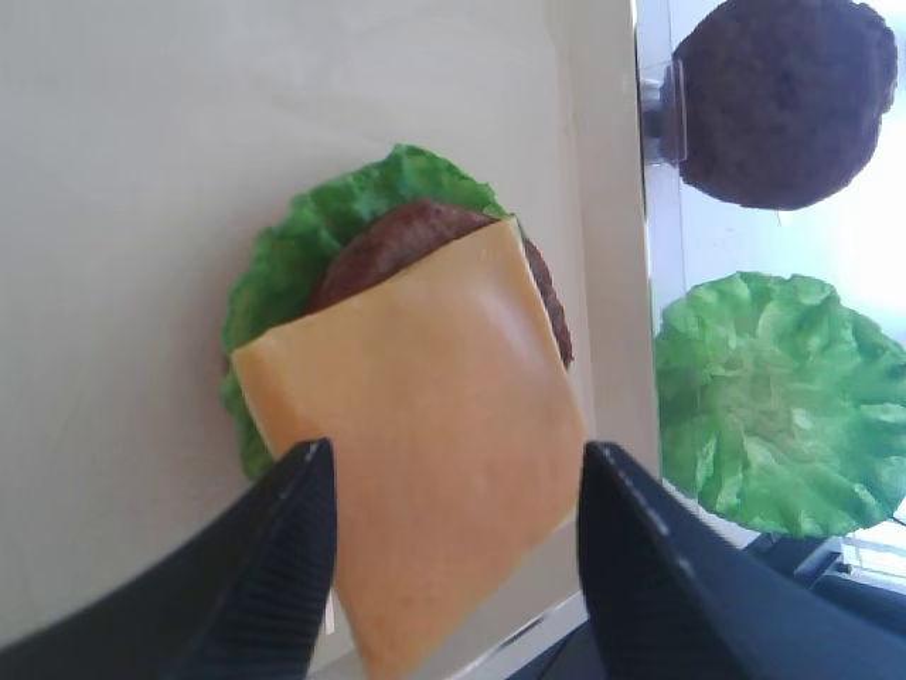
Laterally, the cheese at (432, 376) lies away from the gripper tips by 0.2 inches left.
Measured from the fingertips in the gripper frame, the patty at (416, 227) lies 0.4 inches left, 1.1 inches up and 2.4 inches forward.
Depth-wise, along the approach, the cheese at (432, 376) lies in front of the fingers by 1.6 inches.
